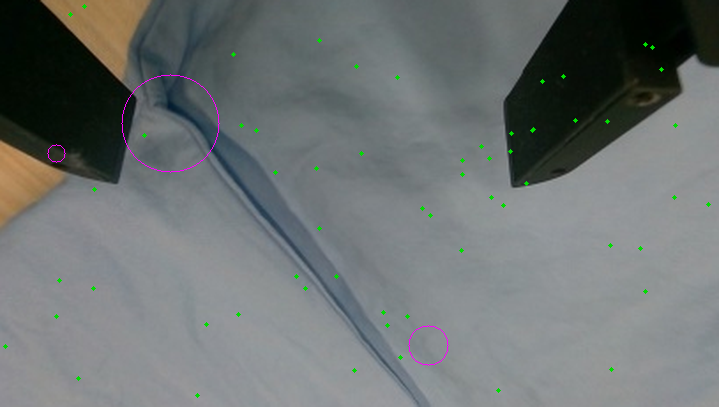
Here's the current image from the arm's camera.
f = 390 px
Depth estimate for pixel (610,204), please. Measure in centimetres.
11.0 centimetres
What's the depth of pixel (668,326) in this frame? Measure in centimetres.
11.9 centimetres
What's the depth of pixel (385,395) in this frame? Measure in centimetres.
13.3 centimetres
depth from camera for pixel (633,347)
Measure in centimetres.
12.2 centimetres
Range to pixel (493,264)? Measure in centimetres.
11.7 centimetres
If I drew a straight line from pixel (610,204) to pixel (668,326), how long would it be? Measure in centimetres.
4.6 centimetres
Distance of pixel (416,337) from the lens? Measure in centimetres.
12.6 centimetres
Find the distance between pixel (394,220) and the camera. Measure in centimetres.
10.6 centimetres
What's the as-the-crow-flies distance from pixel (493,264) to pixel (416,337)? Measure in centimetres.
3.5 centimetres
